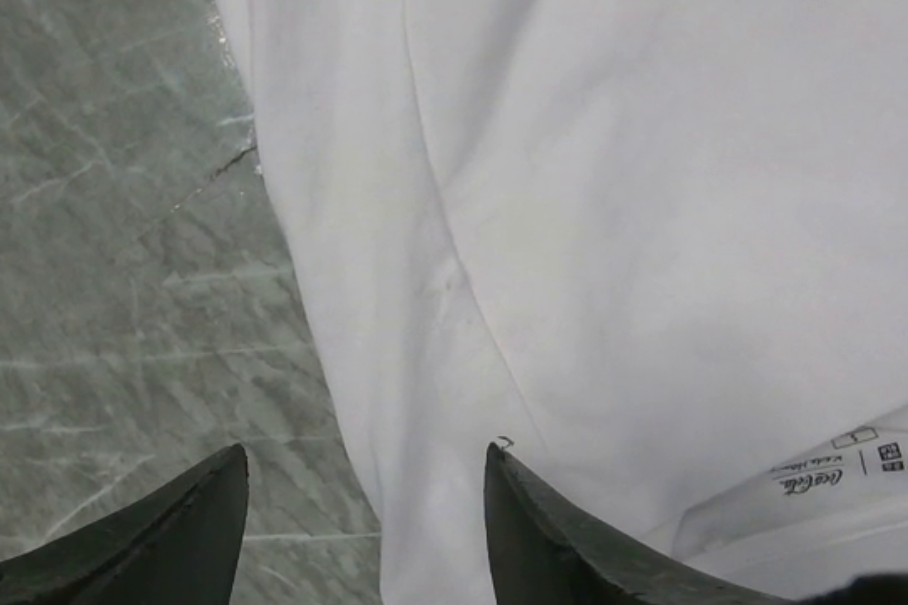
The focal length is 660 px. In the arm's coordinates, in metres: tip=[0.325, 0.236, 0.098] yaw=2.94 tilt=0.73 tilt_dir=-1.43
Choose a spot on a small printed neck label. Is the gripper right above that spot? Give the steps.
Small printed neck label: pixel (828, 477)
Where the gripper would land: (430, 403)
Gap right in the picture ≈ 0.119 m
Gap up in the picture ≈ -0.021 m
Picture right, in the arm's axes = (cos(yaw), sin(yaw)) = (cos(2.94), sin(2.94)) = (-0.980, 0.200)
Picture up, in the arm's axes = (-sin(yaw), cos(yaw)) = (-0.200, -0.980)
Move = gap right × picture right + gap up × picture up = 0.119 × (-0.980, 0.200) + (-0.021) × (-0.200, -0.980) = (-0.112, 0.044) m
Goal = tip + move = (0.325, 0.236) + (-0.112, 0.044) = (0.213, 0.280) m
Distance to move = √((-0.112)² + 0.044²) = 0.120 m
Lined up (within 0.02 m)? 0.120 ≥ 0.02, so no
